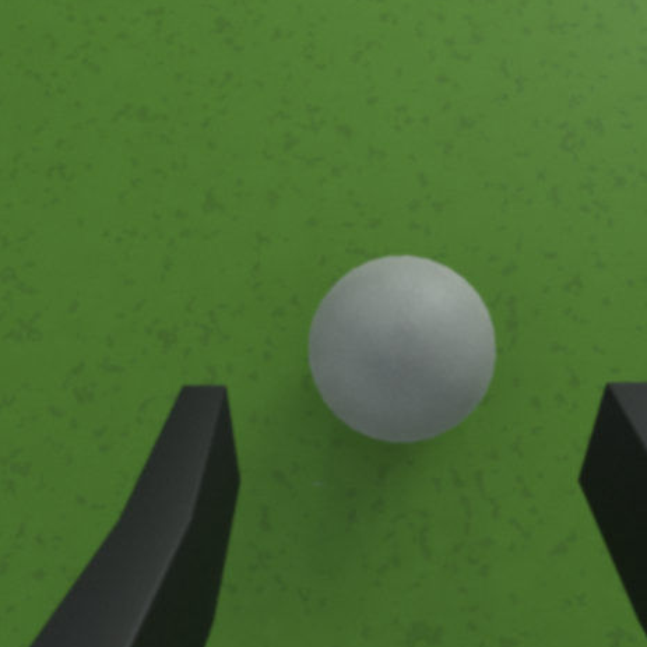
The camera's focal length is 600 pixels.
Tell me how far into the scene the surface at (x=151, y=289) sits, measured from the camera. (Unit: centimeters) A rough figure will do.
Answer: The distance between the lens and the surface at (x=151, y=289) is 17 centimeters.
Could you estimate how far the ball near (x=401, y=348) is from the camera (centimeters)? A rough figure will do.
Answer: Measured from the camera, the ball near (x=401, y=348) is 12 centimeters away.
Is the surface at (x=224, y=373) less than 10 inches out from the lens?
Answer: Yes
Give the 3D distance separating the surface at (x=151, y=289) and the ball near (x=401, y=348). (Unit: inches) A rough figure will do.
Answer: The segment joining the surface at (x=151, y=289) and the ball near (x=401, y=348) has a length of 3 inches.
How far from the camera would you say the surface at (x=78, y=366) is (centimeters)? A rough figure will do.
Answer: In this image, the depth of the surface at (x=78, y=366) is roughly 17 centimeters.
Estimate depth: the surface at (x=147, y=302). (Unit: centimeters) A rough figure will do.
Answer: The camera sees the surface at (x=147, y=302) at a depth of 17 centimeters.
